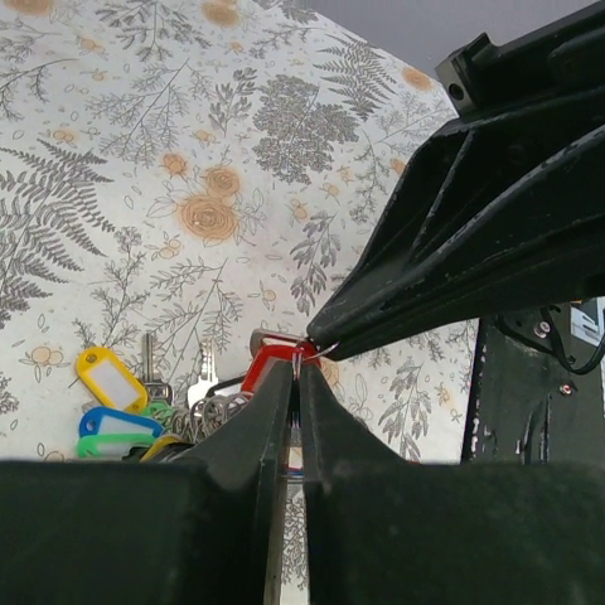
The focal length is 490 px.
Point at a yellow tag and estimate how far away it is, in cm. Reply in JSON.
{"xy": [98, 368], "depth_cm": 28.0}
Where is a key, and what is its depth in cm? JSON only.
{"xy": [197, 391], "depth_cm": 29.5}
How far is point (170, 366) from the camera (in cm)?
29.8
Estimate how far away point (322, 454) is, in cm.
8.0
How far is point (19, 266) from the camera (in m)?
0.296
